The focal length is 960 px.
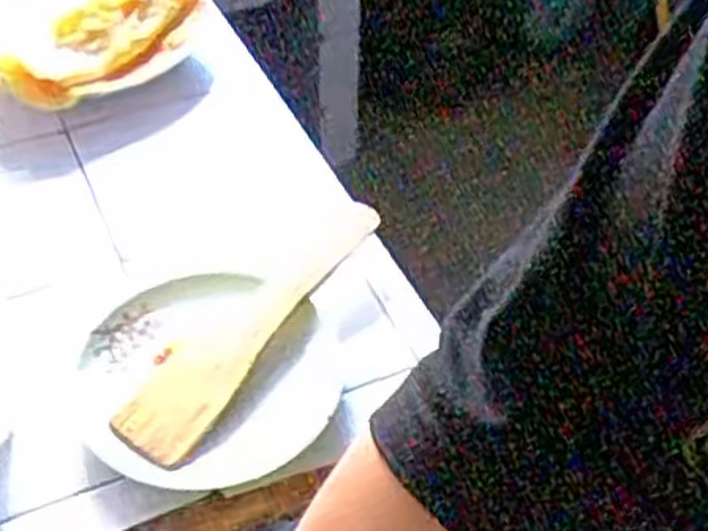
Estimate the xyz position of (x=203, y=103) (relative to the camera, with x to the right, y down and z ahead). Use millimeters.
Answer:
(-123, -131, 781)

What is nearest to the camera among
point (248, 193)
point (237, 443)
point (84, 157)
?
point (237, 443)

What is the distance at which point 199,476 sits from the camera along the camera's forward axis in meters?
0.502

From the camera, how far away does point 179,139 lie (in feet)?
2.557

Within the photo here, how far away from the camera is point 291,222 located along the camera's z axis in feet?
2.992

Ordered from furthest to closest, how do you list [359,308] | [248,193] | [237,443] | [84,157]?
[248,193]
[84,157]
[359,308]
[237,443]

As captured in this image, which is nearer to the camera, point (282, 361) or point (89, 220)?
point (282, 361)

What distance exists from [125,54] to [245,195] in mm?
170

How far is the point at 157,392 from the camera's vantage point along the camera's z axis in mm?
526

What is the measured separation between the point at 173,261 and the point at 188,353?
287 millimetres

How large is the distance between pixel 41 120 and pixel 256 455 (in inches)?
12.92

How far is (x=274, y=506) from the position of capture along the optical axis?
0.492 metres

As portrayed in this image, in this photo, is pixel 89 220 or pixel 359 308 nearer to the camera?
pixel 359 308

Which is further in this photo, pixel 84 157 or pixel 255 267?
pixel 255 267

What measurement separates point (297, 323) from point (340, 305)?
0.032m

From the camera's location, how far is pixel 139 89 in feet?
2.437

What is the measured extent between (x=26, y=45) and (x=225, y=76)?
0.284 meters

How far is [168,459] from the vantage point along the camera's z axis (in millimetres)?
506

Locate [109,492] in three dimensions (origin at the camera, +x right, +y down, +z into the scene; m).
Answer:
(-0.126, 0.117, 0.496)

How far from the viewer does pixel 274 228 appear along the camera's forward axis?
900 mm

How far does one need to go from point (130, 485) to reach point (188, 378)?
0.069 meters

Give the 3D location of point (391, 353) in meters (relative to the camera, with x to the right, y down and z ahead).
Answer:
(0.022, 0.053, 0.582)

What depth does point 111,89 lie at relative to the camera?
0.726 meters
